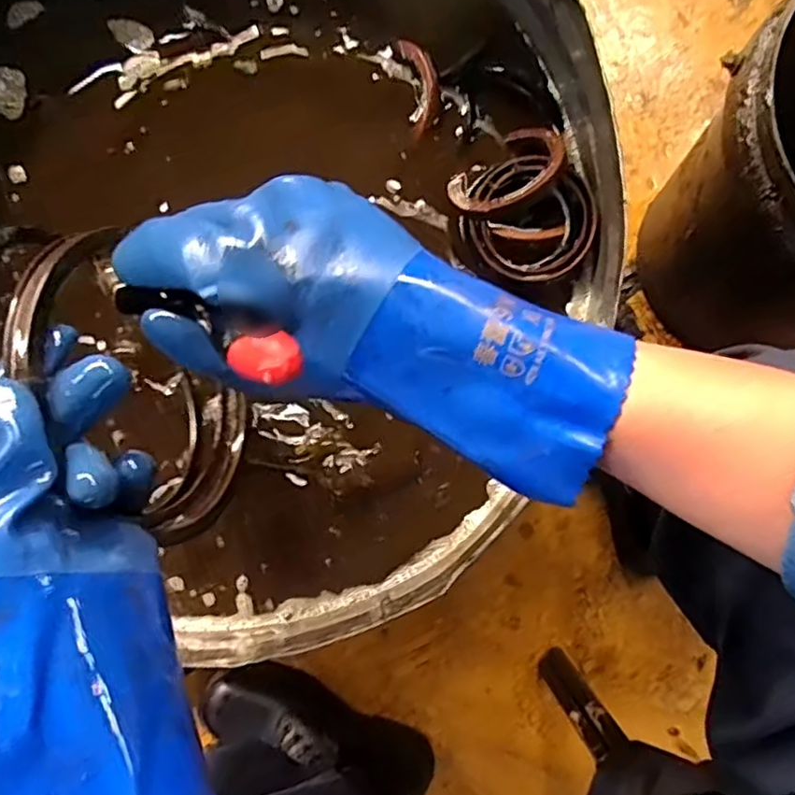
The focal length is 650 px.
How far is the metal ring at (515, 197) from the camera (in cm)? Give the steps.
Opposite edges: (461, 214), (560, 134)
True size ≈ 9.0 cm
Size in the image = √((560 − 461)² + (214 − 134)²) = 127 px
Depth = focal length × true size ÷ size in the image = 650 × 9.0 ÷ 127 = 46.1 cm
